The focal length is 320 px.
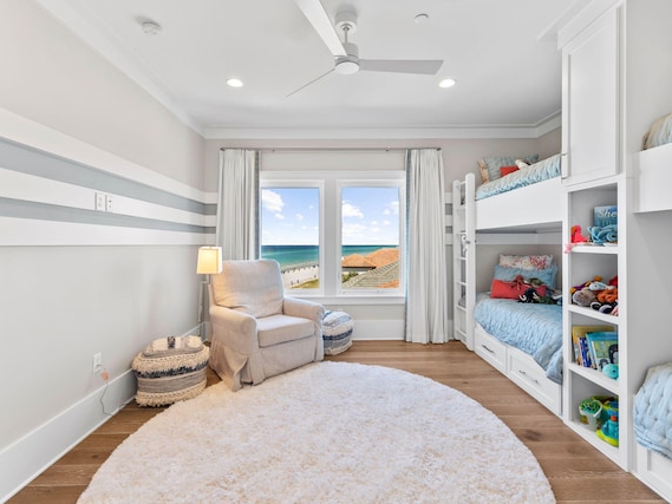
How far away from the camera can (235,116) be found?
3.49 meters

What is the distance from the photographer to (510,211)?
2.82 metres

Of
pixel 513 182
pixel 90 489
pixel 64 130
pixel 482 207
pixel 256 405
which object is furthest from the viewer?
pixel 482 207

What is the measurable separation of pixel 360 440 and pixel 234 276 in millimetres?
1878

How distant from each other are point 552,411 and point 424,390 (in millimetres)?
852

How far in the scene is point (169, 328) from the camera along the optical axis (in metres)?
3.07

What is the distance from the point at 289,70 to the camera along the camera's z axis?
2.58 m

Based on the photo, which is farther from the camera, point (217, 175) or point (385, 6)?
point (217, 175)

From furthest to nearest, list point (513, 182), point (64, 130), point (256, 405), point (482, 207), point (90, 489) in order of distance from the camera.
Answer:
point (482, 207), point (513, 182), point (256, 405), point (64, 130), point (90, 489)

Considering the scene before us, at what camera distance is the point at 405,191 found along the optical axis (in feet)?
12.6

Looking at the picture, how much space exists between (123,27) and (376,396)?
304 cm

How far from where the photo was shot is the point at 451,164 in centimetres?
386

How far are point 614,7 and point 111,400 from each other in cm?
381

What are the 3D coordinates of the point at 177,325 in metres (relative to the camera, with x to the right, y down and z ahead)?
(-1.58, 0.73, 3.24)

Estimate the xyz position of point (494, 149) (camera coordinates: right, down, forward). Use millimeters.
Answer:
(1902, -1231, 3836)

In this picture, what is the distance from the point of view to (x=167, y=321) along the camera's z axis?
3.02 meters

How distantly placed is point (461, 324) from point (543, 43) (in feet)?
9.12

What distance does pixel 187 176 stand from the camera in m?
3.43

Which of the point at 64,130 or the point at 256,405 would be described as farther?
the point at 256,405

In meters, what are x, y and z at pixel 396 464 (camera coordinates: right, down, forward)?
(0.31, 1.09, 1.64)

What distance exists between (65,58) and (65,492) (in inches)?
90.0

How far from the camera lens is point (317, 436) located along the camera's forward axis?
6.18 ft

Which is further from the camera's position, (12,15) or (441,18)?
(441,18)
